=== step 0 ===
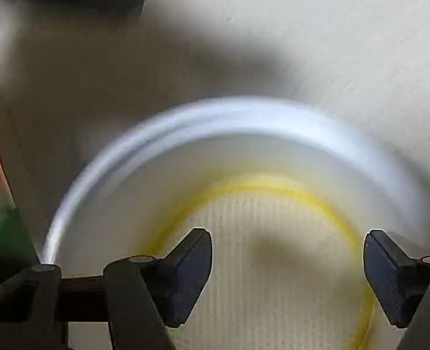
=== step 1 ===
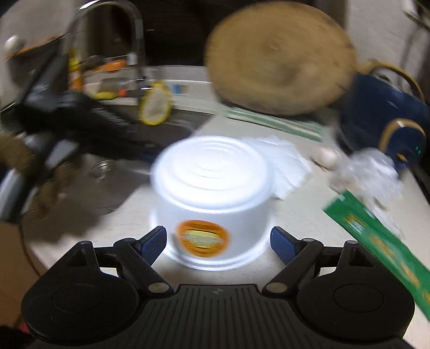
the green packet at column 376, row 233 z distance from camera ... 18.7cm
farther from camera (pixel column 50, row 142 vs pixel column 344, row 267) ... pixel column 50, row 142
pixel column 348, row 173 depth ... 26.0cm
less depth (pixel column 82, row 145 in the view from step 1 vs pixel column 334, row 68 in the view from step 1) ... pixel column 82, row 145 in the view from step 1
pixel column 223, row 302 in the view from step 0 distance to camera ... 23.0cm
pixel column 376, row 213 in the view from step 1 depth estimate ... 23.8cm
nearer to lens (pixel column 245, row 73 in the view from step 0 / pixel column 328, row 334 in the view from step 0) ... pixel column 328, row 334 in the view from step 0
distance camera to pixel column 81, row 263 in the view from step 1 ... 6.9cm
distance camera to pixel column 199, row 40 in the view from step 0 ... 26.1cm
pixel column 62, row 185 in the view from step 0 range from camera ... 25.8cm
